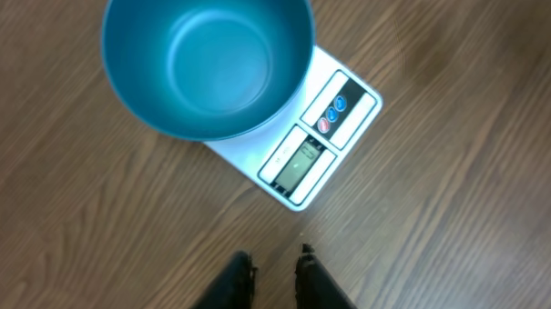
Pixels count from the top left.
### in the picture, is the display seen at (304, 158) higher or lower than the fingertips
In the picture, the display seen at (304, 158) appears higher than the fingertips.

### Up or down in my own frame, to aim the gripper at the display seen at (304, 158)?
Move down.

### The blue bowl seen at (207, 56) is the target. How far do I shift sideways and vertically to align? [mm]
Shift 70 millimeters left and 38 millimeters up.

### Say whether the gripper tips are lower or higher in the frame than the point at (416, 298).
In the frame, the gripper tips appear higher than the point at (416, 298).

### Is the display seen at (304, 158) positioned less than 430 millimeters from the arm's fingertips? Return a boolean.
true

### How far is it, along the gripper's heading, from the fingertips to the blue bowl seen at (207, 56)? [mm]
About 239 millimeters.

